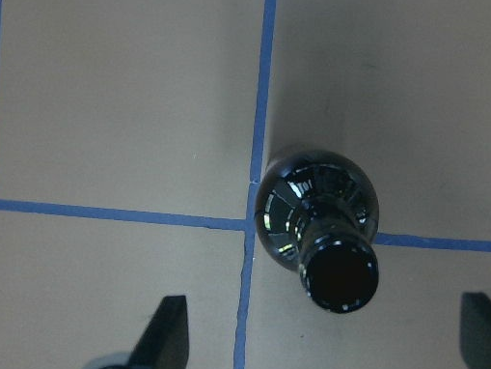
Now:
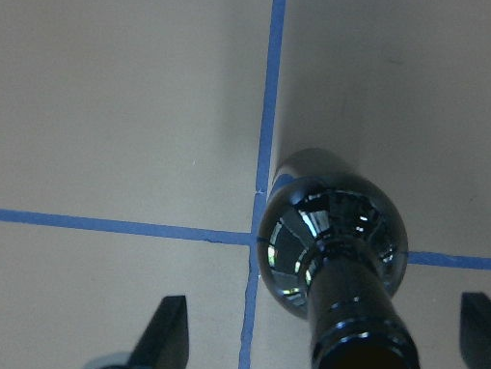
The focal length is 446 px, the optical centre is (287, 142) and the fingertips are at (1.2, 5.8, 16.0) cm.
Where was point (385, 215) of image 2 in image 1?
[361, 186]
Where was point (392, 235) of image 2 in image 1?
[366, 203]
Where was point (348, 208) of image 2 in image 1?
[330, 178]
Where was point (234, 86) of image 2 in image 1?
[230, 88]
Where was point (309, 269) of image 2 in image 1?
[298, 227]
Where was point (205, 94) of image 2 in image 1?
[205, 95]
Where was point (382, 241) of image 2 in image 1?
[358, 207]
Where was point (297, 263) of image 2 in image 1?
[287, 222]
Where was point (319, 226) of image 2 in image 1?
[306, 193]
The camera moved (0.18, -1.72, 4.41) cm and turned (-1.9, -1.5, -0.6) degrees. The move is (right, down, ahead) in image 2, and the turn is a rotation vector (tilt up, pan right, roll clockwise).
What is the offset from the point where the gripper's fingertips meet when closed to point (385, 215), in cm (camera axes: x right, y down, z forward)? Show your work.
Match in image 1: (361, 186)
Lens distortion: small
Without the rotation = (361, 186) rotated by (1.9, 1.5, 0.6) degrees = (372, 172)
Disparity in y = 172 - 215 = -43 px
Pixels from centre = 172 - 142 = 30 px
Depth = (focal length * move down - pixels from centre * move ahead) / disparity = (446 * (-1.72) - 30 * 4.41) / (-43) = (-767.12 - 132.3) / (-43) = -899.42 / (-43) = 20.9 cm
Right of the camera = (x - centre x) * depth / focal length = (385 - 287) * 20.9 / 446 = 4.6 cm
Down from the camera = (y - centre y) * depth / focal length = (215 - 142) * 20.9 / 446 = 3.4 cm
Offset = (right, down, depth) - fingertips = (4.6, 3.4, 20.9) - (1.2, 5.8, 16.0) = (3.4, -2.4, 4.9) cm
If I closed now, would that point be between the fingertips? no
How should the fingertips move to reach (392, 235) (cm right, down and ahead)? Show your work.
Match in image 1: (366, 203)
Lens distortion: small
Without the rotation = (366, 203) rotated by (1.9, 1.5, 0.6) degrees = (377, 189)
Disparity in y = 189 - 235 = -46 px
Pixels from centre = 189 - 142 = 47 px
Depth = (focal length * move down - pixels from centre * move ahead) / disparity = (446 * (-1.72) - 47 * 4.41) / (-46) = (-767.12 - 207.27) / (-46) = -974.39 / (-46) = 21.2 cm
Right of the camera = (x - centre x) * depth / focal length = (392 - 287) * 21.2 / 446 = 5.0 cm
Down from the camera = (y - centre y) * depth / focal length = (235 - 142) * 21.2 / 446 = 4.4 cm
Offset = (right, down, depth) - fingertips = (5.0, 4.4, 21.2) - (1.2, 5.8, 16.0) = (3.8, -1.4, 5.2) cm
If I closed now, would that point be between the fingertips? no
